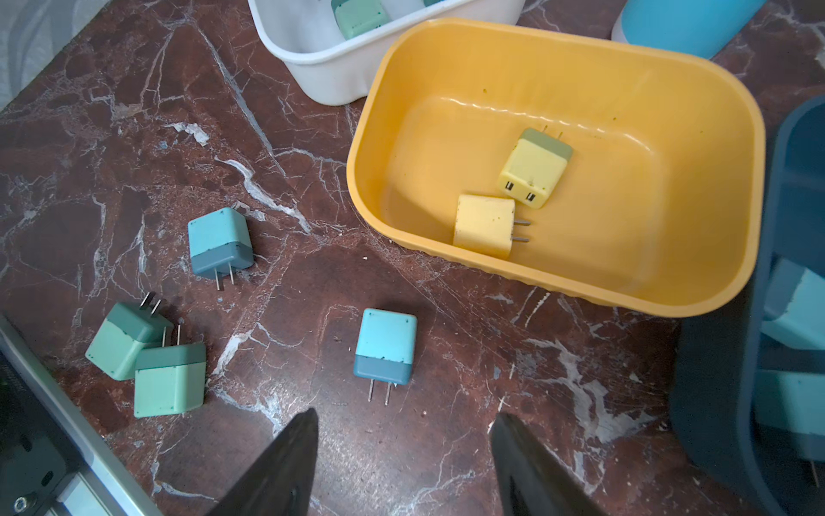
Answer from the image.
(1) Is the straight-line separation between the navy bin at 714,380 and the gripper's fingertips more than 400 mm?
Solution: no
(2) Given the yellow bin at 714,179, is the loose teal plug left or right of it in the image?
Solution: left
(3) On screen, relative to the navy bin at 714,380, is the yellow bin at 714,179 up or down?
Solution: up
